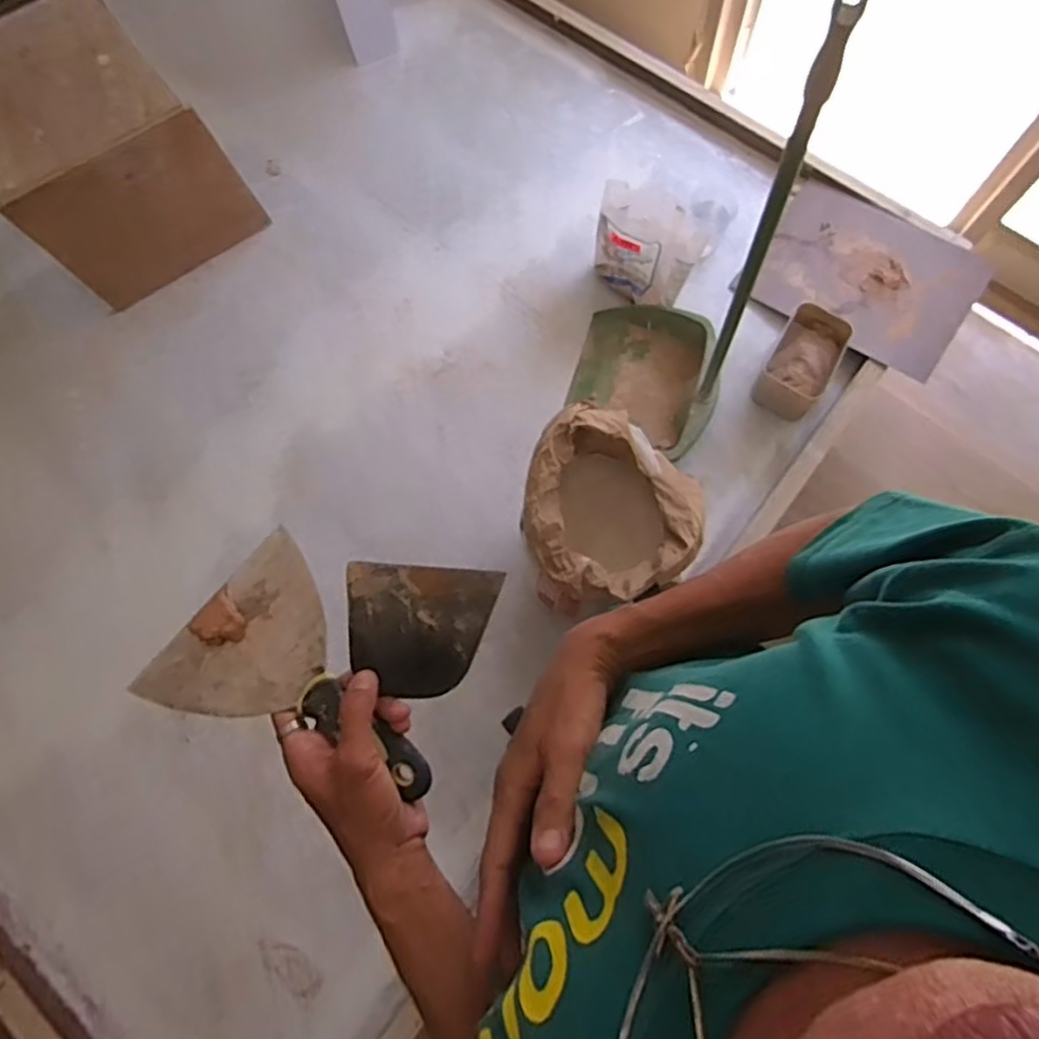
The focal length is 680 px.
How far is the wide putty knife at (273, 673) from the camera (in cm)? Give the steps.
Opposite edges: (204, 603), (420, 802)
Real span across the line of sight ≈ 20.5 cm
Span in pixels = √((420 − 204)² + (802 − 603)²) = 294 px
Depth = focal length × real span ÷ span in pixels = 680 × 20.5 ÷ 294 = 47.4 cm
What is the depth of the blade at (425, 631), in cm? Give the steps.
Opposite edges: (346, 585), (503, 585)
Real span across the line of sight ≈ 11.1 cm
Span in pixels = 503 − 346 = 157 px
Depth = focal length × real span ÷ span in pixels = 680 × 11.1 ÷ 157 = 48.1 cm
